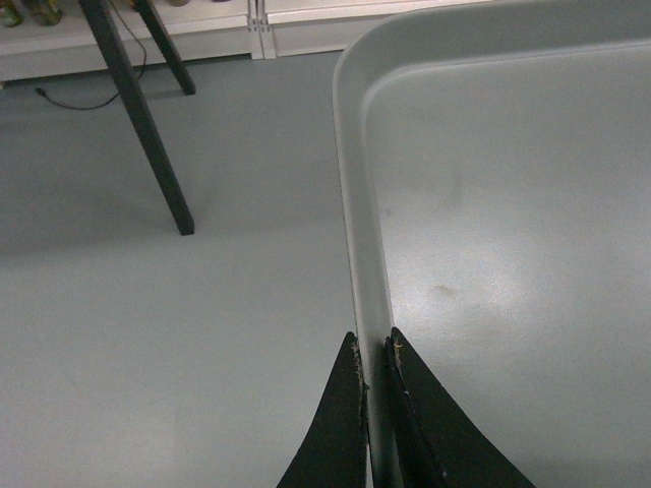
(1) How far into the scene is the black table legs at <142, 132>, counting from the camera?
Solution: 0.889 m
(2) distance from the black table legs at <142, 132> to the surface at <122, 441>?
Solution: 0.666 m
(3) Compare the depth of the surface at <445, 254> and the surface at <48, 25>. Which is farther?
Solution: The surface at <48, 25>
